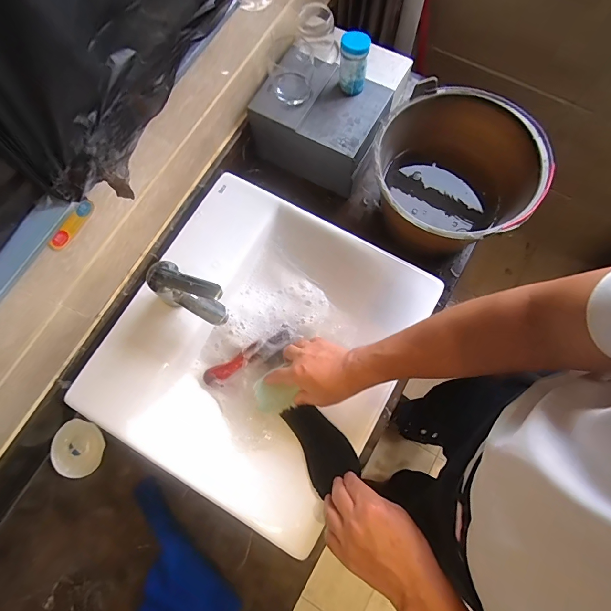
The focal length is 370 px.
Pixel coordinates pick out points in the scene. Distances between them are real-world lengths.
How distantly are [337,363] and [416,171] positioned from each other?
440mm

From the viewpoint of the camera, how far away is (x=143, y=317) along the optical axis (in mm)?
587

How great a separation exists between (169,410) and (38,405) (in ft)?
0.713

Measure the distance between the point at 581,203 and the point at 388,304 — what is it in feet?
3.319

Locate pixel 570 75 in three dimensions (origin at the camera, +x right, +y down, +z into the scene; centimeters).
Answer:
(64.2, -55.7, 90.4)

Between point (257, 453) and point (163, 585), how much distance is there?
25.9 cm

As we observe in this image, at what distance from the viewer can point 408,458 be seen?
1.232 m

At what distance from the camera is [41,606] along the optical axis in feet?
1.985

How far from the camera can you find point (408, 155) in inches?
27.99

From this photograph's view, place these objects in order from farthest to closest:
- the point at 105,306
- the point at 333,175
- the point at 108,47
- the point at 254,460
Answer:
the point at 333,175 > the point at 105,306 > the point at 254,460 > the point at 108,47

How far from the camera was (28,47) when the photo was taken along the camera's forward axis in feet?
1.090

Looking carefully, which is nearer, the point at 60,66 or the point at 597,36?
the point at 60,66

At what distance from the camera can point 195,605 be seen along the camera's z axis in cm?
57.6

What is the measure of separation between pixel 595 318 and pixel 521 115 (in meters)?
0.471

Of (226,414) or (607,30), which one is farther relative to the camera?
(607,30)

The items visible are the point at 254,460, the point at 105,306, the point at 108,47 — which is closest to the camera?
the point at 108,47

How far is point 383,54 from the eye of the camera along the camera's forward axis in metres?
0.716

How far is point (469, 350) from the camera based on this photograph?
40.0cm

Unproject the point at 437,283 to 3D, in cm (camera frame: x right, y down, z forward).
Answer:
(20.7, -3.5, 58.9)

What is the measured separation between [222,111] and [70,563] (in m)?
0.814

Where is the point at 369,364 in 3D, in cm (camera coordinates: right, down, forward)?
(8.0, 7.4, 47.1)

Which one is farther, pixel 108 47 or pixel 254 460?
pixel 254 460

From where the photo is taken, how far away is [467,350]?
1.315ft
